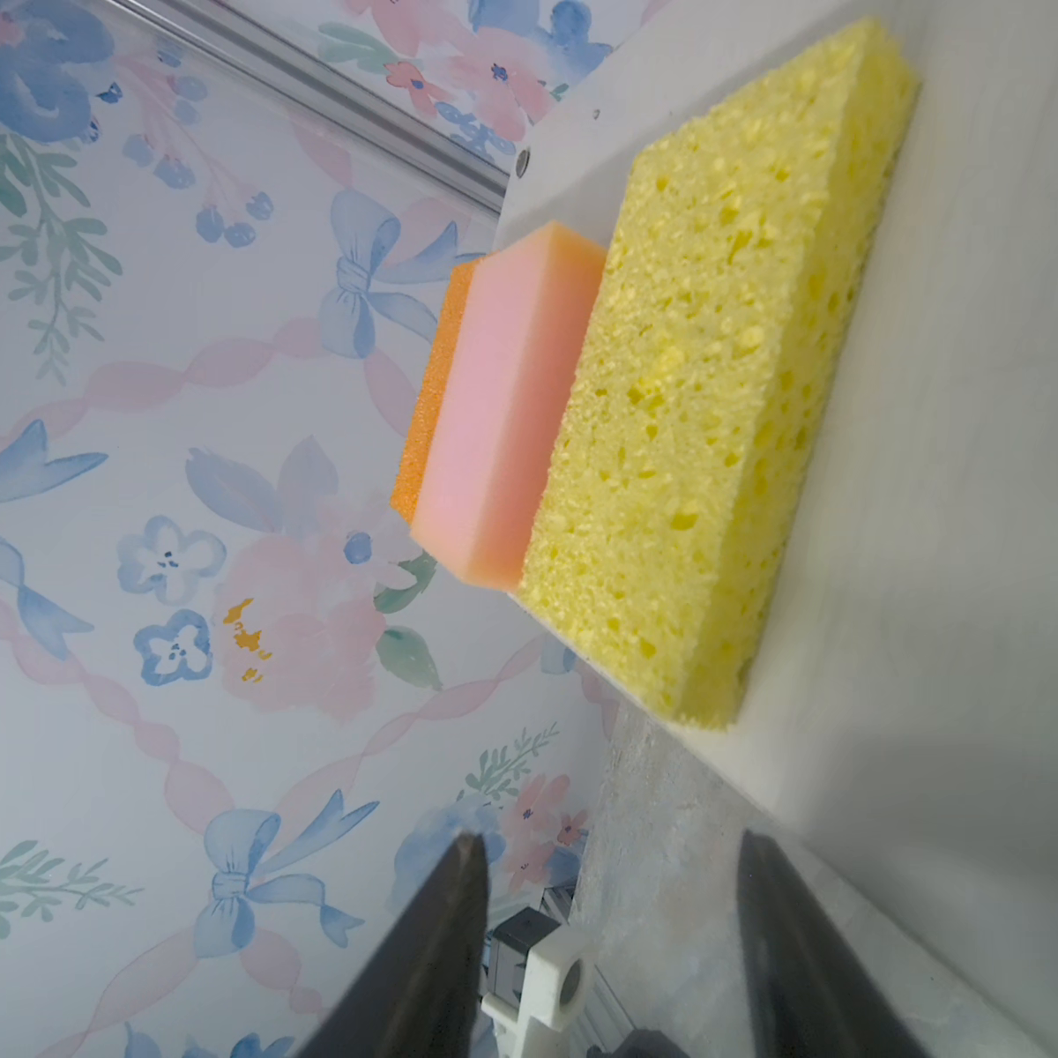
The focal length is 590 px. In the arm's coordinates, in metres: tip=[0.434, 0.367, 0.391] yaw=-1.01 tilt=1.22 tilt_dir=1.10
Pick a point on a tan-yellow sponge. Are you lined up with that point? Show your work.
Tan-yellow sponge: pixel (752, 207)
Where the gripper would land if lowered vertically: (729, 864)
Offset right in the picture ≈ 0.042 m
Offset up in the picture ≈ 0.107 m
Picture right, in the arm's axes = (cos(yaw), sin(yaw)) = (cos(-1.01), sin(-1.01)) = (0.532, -0.847)
Picture up, in the arm's axes = (-sin(yaw), cos(yaw)) = (0.847, 0.532)
Move = offset right × picture right + offset up × picture up = 0.042 × (0.532, -0.847) + 0.107 × (0.847, 0.532) = (0.113, 0.021) m
Goal = tip + move = (0.434, 0.367) + (0.113, 0.021) = (0.547, 0.388) m
Distance to move = √(0.113² + 0.021²) = 0.115 m
Lined up (within 0.02 m)? 0.115 ≥ 0.02, so no
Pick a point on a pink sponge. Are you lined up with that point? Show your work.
Pink sponge: pixel (534, 284)
Where the gripper would land if lowered vertically: (729, 864)
Offset right in the picture ≈ -0.026 m
Offset up in the picture ≈ 0.141 m
Picture right, in the arm's axes = (cos(yaw), sin(yaw)) = (cos(-1.01), sin(-1.01)) = (0.532, -0.847)
Picture up, in the arm's axes = (-sin(yaw), cos(yaw)) = (0.847, 0.532)
Move = offset right × picture right + offset up × picture up = -0.026 × (0.532, -0.847) + 0.141 × (0.847, 0.532) = (0.106, 0.097) m
Goal = tip + move = (0.434, 0.367) + (0.106, 0.097) = (0.540, 0.464) m
Distance to move = √(0.106² + 0.097²) = 0.144 m
Lined up (within 0.02 m)? 0.144 ≥ 0.02, so no
